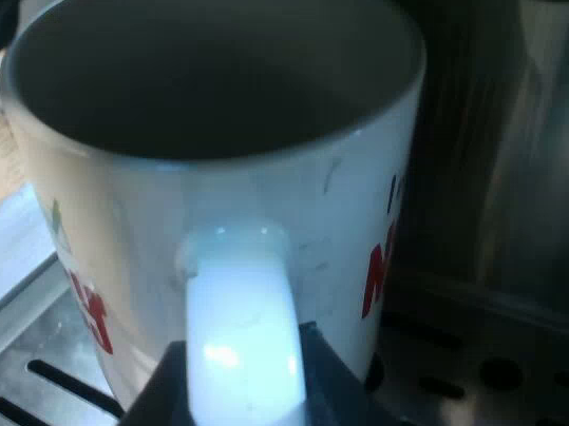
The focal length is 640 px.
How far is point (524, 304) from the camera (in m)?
0.183
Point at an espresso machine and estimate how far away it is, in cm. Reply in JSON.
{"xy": [461, 397], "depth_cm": 16.6}
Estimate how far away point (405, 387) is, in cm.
17.1
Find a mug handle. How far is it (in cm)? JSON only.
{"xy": [246, 389], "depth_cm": 8.6}
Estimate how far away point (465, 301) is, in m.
0.188
